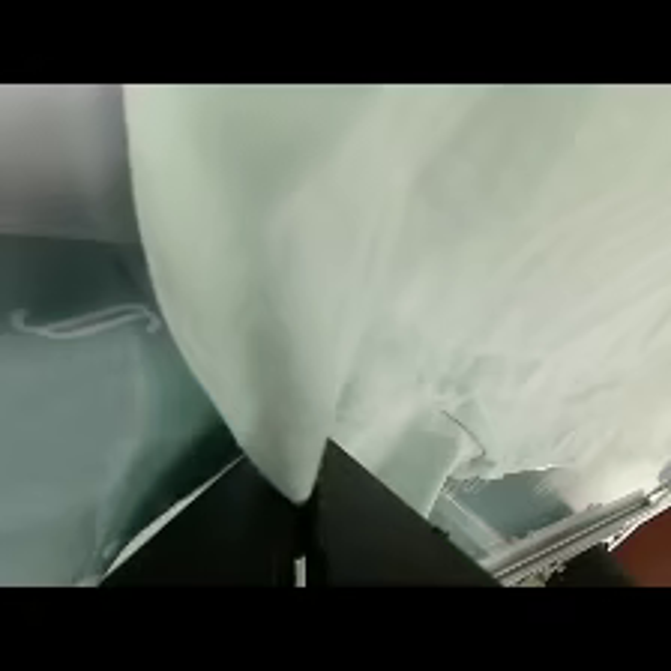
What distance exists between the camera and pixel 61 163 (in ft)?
0.39

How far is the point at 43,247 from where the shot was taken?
12.4cm

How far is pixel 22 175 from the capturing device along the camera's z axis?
11.7 centimetres

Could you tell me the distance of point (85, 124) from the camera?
116 mm

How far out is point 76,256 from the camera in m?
0.13
